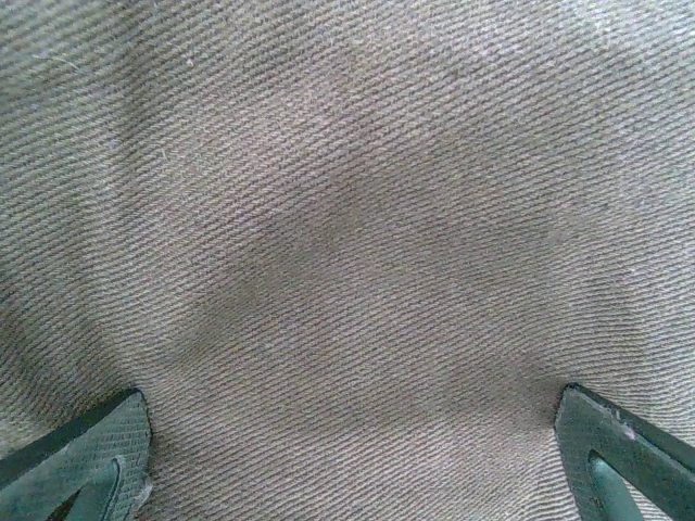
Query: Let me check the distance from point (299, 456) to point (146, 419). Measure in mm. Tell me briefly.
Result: The straight-line distance between point (299, 456) and point (146, 419) is 37 millimetres.
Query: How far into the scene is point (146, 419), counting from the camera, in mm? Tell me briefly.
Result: The distance between the lens and point (146, 419) is 95 millimetres.
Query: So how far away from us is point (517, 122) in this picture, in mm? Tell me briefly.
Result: Point (517, 122) appears at a camera distance of 92 millimetres.
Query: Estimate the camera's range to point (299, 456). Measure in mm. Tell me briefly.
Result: The range from the camera to point (299, 456) is 104 millimetres.
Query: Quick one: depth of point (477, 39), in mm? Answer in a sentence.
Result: The distance between the camera and point (477, 39) comes out to 88 millimetres.
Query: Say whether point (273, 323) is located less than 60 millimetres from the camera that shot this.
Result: no
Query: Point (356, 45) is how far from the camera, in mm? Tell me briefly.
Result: Looking through the camera, point (356, 45) is about 88 millimetres away.
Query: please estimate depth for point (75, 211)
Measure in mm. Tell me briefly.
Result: By my estimate, point (75, 211) is 93 millimetres from the camera.
